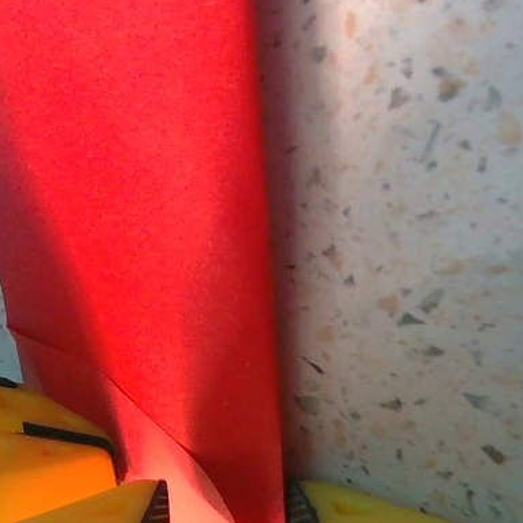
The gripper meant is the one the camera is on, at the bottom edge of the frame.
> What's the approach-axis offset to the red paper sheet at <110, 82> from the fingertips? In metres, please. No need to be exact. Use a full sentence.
Along where the gripper points, the separation between its tips and the red paper sheet at <110, 82> is 0.03 m.
